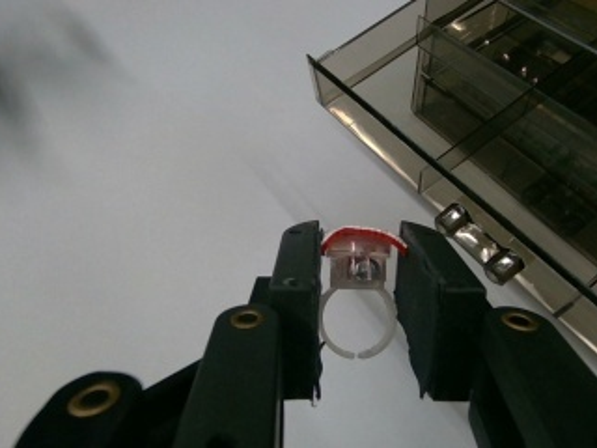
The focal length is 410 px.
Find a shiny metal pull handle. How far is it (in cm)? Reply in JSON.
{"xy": [499, 258], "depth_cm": 14.1}
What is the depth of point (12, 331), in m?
0.241
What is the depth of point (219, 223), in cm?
26.2
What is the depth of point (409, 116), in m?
0.288
